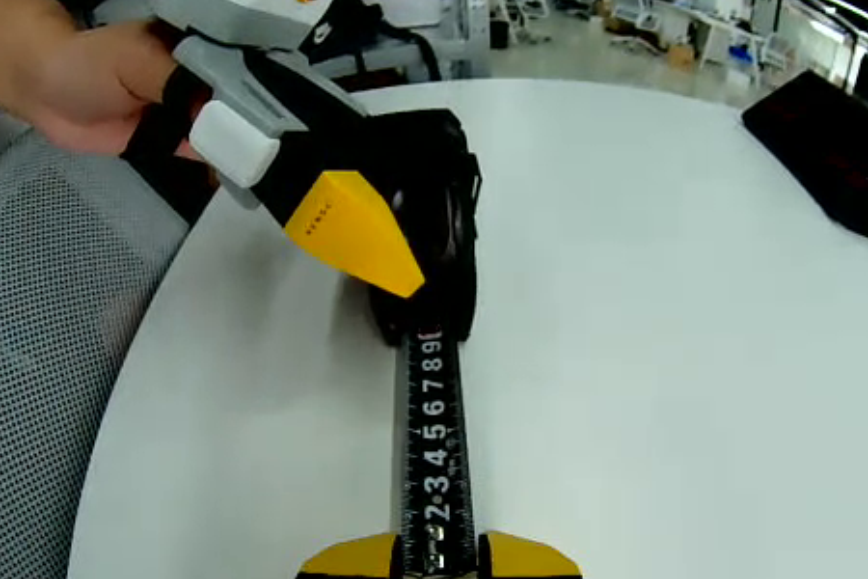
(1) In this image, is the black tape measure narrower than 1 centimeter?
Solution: no
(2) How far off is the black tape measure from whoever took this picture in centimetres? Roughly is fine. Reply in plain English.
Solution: 12 centimeters from the camera.
